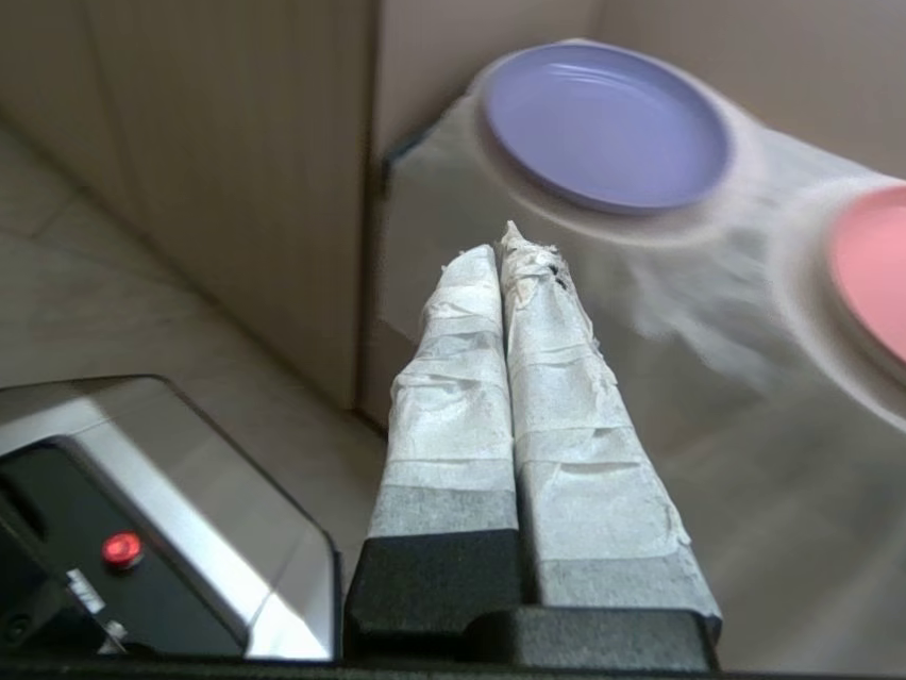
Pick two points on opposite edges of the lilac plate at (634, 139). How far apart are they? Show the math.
True size ≈ 19.9 cm
Opposite edges: (487, 82), (725, 174)
Size in pixels = √((725 − 487)² + (174 − 82)²) = 255 px
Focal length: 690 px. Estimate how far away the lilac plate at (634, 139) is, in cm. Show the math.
Distance from the camera = focal length × true size / size in pixels = 690 × 19.9 / 255 = 53.8 cm
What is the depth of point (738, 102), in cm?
69.4
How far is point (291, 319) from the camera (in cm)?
82.8
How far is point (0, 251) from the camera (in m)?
1.053
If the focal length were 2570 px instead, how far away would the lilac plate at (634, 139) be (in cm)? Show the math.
Distance from the camera = focal length × true size / size in pixels = 2570 × 19.9 / 255 = 200.6 cm
